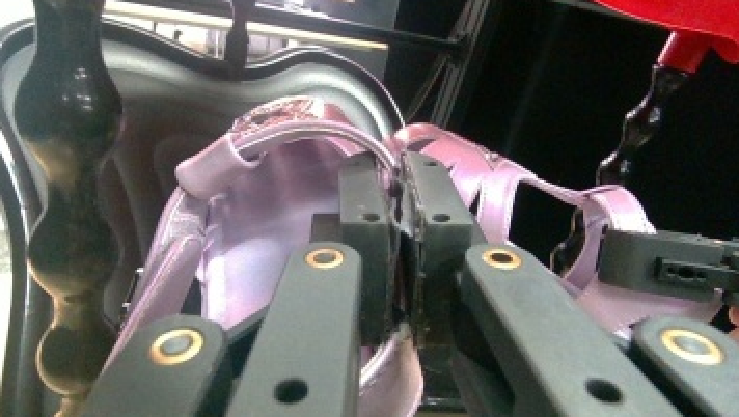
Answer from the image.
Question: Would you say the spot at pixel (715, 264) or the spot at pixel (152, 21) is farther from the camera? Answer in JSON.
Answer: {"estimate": "spot at pixel (152, 21)"}

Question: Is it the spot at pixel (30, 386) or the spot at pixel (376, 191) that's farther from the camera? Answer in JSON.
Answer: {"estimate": "spot at pixel (30, 386)"}

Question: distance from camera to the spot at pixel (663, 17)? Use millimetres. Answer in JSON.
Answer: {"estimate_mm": 160}

